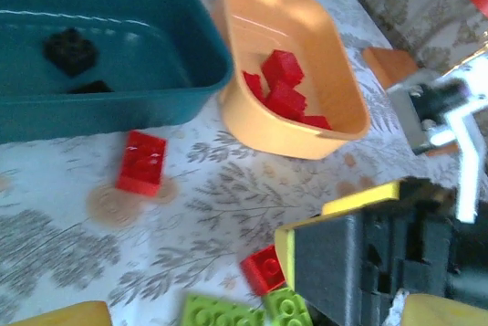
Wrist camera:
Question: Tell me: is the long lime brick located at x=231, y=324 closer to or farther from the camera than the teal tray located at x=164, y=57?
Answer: closer

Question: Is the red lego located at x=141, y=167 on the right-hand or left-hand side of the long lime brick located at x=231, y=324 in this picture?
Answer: left

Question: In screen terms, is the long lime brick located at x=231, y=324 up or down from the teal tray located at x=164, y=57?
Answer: down

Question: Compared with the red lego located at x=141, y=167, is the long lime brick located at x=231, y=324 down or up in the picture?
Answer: down

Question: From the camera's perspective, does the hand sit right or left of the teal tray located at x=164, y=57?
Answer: right

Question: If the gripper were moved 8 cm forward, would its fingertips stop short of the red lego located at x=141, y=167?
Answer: yes

